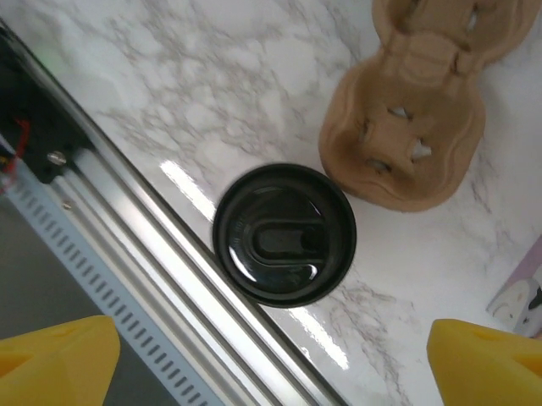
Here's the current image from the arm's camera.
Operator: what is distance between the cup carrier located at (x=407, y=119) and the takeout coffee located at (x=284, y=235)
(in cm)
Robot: 16.0cm
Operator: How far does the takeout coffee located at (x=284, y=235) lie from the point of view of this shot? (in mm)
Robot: 189mm
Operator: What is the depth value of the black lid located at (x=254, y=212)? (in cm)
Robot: 19.3cm
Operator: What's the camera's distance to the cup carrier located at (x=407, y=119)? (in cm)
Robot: 27.2cm
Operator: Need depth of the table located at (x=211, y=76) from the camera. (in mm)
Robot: 315mm
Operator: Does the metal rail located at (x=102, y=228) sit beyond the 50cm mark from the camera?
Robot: no
